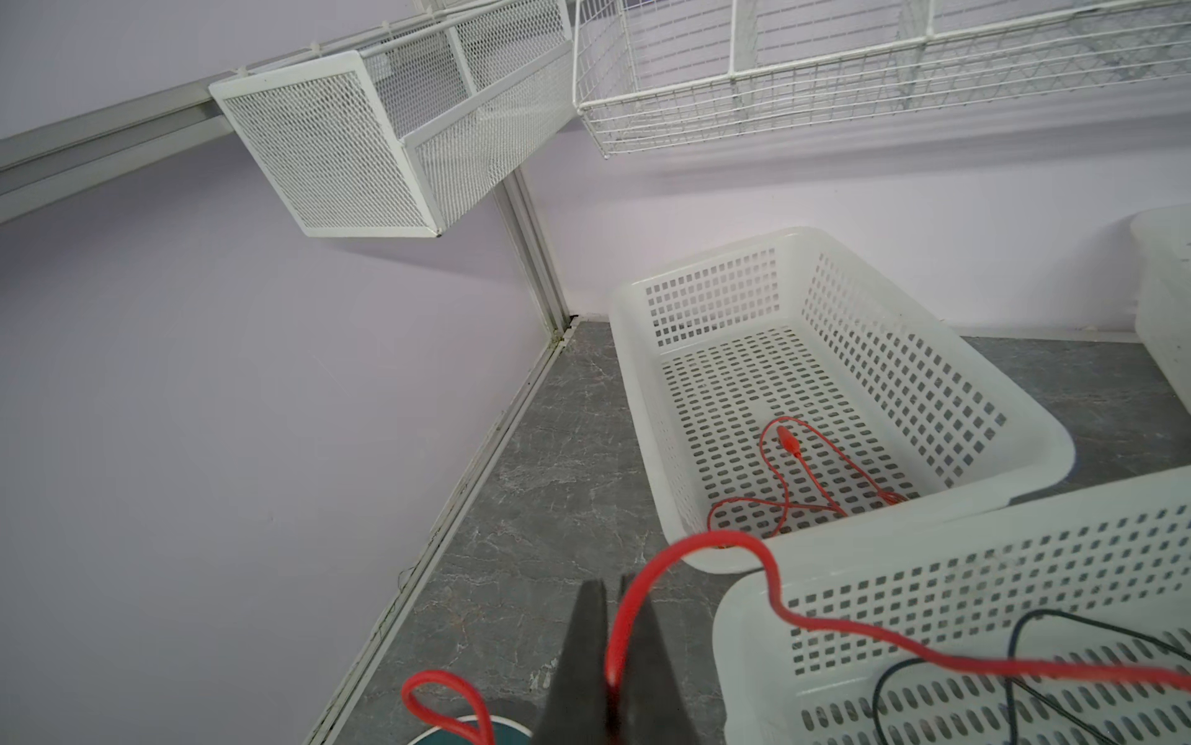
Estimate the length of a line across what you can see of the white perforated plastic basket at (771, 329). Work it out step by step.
Actual span ≈ 26.5 cm
Edges: (637, 434), (971, 348)
Apparent span = √((971 - 637)² + (434 - 348)²) = 345 px
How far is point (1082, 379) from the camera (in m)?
0.40
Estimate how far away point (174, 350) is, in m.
0.30
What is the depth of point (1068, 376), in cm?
40.0
